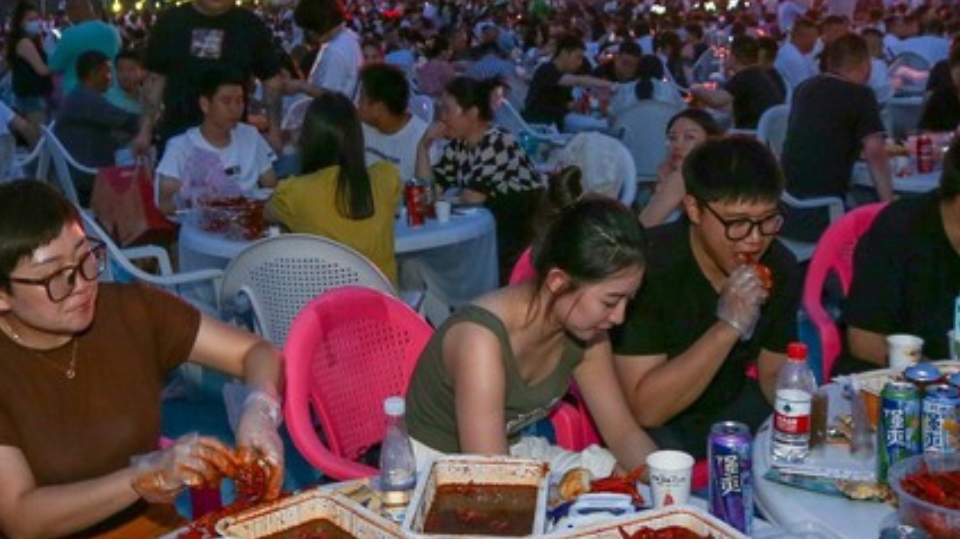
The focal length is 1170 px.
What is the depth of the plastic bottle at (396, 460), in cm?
255.3
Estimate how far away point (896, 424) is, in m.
2.424
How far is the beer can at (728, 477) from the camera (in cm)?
227.0
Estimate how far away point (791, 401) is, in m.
2.543
